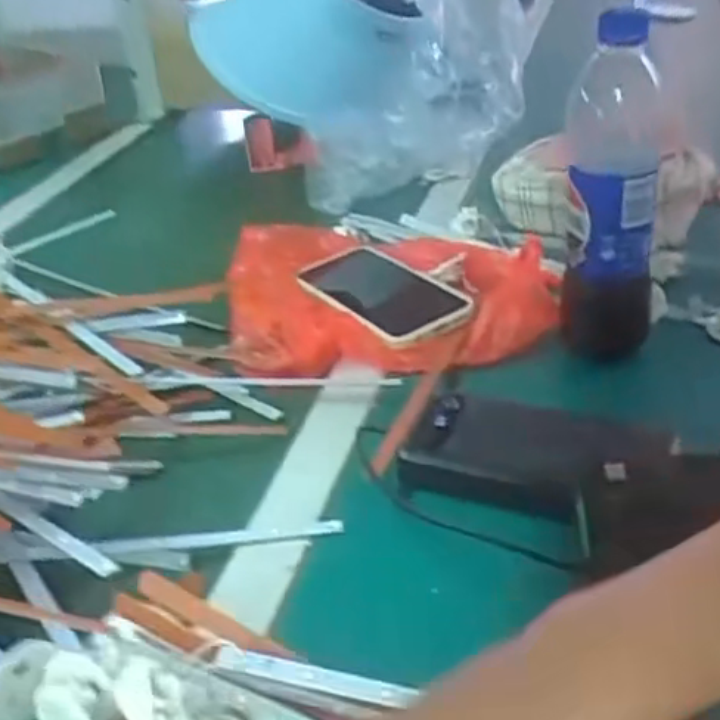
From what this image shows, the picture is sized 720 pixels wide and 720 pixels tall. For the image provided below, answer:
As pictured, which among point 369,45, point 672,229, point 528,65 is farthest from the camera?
point 528,65

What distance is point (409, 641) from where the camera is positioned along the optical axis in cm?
44.3

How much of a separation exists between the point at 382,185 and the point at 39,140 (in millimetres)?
402

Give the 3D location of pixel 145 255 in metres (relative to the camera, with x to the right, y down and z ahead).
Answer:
(-0.291, -0.142, 1.233)

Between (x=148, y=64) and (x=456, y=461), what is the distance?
773mm

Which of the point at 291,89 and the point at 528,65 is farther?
the point at 528,65

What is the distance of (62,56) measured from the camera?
108.3 centimetres

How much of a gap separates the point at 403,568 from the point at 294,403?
0.563 ft

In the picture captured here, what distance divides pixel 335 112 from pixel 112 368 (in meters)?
0.387

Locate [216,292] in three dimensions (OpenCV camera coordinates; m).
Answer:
(-0.111, -0.052, 0.701)

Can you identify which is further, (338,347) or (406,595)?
(338,347)

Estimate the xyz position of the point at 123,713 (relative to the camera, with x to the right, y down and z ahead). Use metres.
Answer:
(-0.104, 0.155, 0.407)

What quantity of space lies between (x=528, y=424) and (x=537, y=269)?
18.5cm

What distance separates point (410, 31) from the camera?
0.907m

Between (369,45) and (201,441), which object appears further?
(369,45)

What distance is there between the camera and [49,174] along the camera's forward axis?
1.021 meters

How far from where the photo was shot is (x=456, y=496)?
51.7 centimetres

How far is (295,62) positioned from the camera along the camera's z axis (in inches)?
34.00

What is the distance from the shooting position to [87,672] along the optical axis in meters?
0.414

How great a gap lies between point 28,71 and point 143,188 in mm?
193

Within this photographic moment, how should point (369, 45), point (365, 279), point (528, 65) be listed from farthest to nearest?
point (528, 65) → point (365, 279) → point (369, 45)

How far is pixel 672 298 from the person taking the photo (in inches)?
26.61

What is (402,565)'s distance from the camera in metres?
0.484
